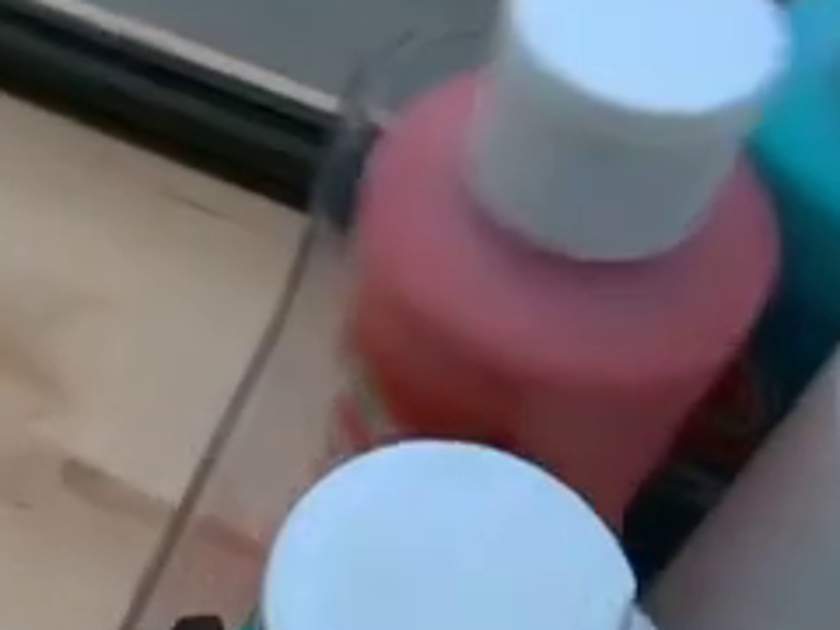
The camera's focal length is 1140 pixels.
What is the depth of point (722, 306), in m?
0.127
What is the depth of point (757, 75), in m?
0.108
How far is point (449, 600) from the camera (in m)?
0.084
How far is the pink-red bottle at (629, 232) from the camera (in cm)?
13.0
